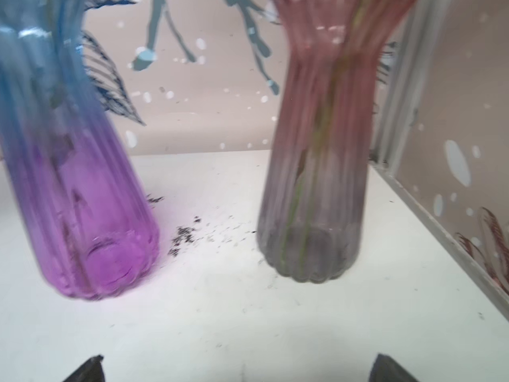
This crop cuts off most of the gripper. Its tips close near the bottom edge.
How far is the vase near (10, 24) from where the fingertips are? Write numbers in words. Twenty centimetres.
